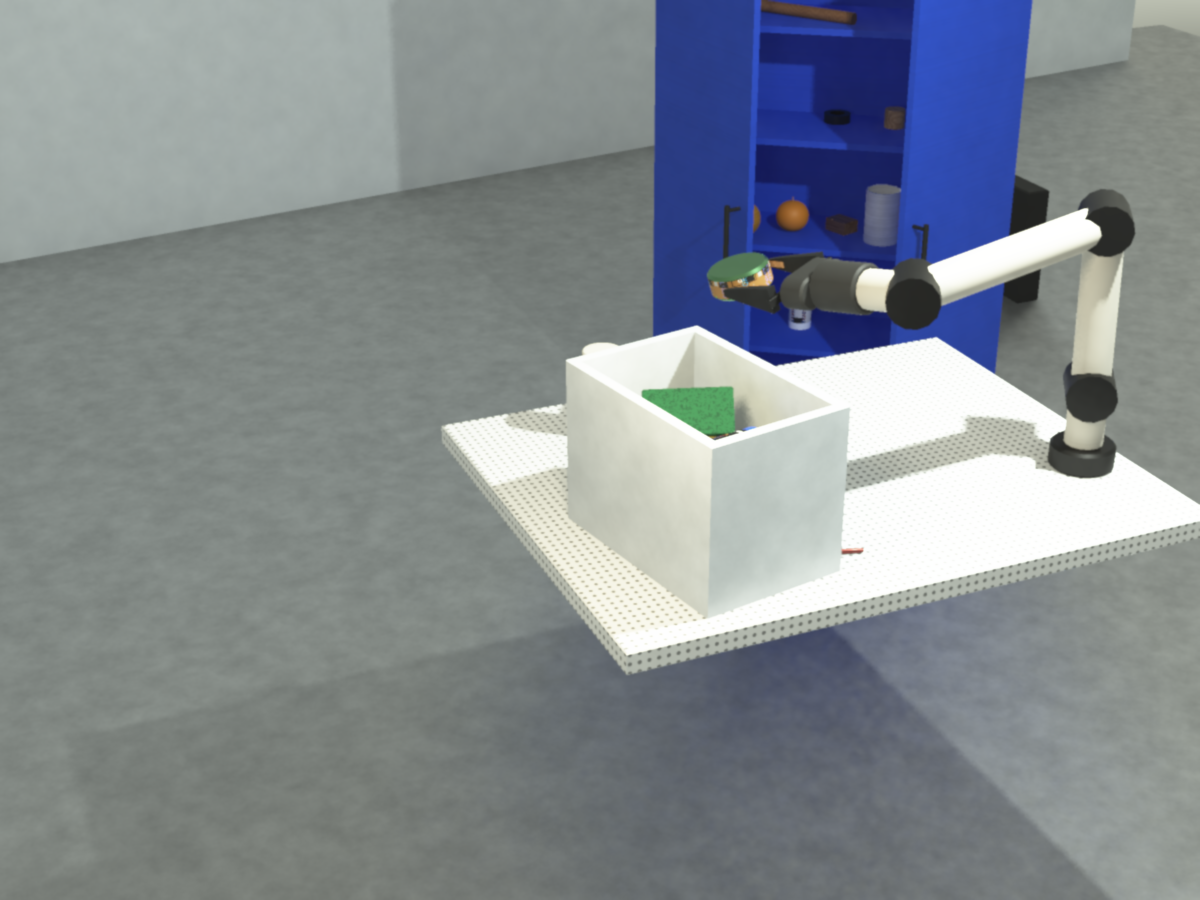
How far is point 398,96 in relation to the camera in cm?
561.6

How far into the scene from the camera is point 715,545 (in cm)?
201.9

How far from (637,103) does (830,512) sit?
4.189m

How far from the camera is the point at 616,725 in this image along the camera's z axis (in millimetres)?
3047

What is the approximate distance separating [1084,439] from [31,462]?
2502mm

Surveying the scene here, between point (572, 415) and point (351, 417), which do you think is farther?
point (351, 417)

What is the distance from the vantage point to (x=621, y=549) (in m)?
2.185

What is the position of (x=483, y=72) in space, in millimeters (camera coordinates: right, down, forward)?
(-376, -1220, 5742)

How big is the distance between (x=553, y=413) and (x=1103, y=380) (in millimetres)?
768

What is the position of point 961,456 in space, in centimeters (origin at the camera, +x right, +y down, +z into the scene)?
(49.6, 0.9, 243.7)

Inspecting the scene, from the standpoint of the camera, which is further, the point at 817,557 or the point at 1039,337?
the point at 1039,337

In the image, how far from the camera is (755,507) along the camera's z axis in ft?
6.668

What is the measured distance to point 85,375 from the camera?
173.74 inches

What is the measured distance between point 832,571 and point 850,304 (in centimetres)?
33.8

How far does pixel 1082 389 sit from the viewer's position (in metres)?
2.327

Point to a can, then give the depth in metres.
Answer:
[739,273], 2.354 metres

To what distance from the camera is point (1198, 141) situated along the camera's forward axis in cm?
621.0
